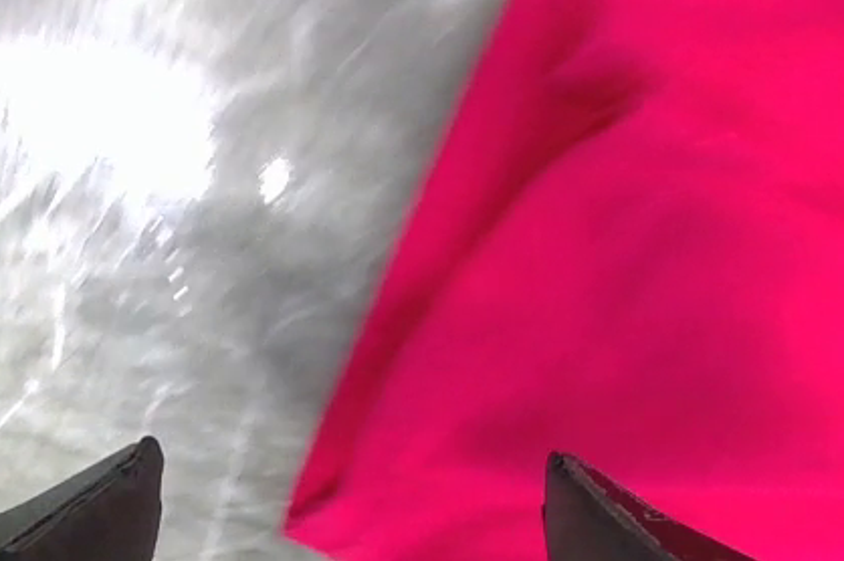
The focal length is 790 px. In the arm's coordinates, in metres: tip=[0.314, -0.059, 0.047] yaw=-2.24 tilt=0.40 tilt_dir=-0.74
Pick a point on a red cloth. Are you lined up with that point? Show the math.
Red cloth: pixel (715, 257)
Spot straight below the gripper: (354, 373)
Offset right in the picture ≈ 0.078 m
Offset up in the picture ≈ 0.029 m
Picture right, in the arm's axes = (cos(yaw), sin(yaw)) = (cos(-2.24), sin(-2.24)) = (-0.620, -0.784)
Picture up, in the arm's axes = (-sin(yaw), cos(yaw)) = (0.784, -0.620)
Move = offset right * picture right + offset up * picture up = 0.078 * (-0.620, -0.784) + 0.029 * (0.784, -0.620) = (-0.026, -0.079) m
New position = tip + move = (0.314, -0.059) + (-0.026, -0.079) = (0.288, -0.138) m
Length of the move = sqrt((-0.026)^2 + (-0.079)^2) = 0.083 m
Lined up (within 0.02 m)? 0.083 >= 0.02, so no
